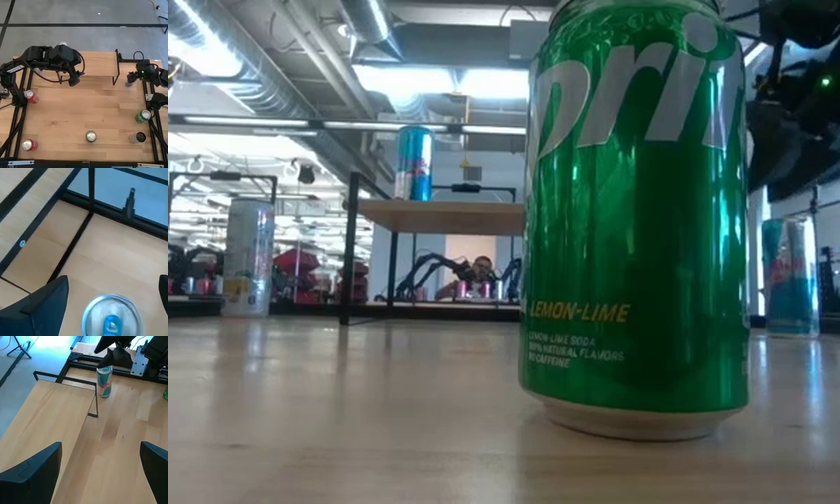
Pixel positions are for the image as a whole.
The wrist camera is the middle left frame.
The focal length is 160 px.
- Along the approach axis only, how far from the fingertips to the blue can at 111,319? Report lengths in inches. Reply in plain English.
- The gripper's remaining advance to be level with the blue can at 111,319 is 0.6 inches.
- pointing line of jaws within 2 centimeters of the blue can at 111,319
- No.
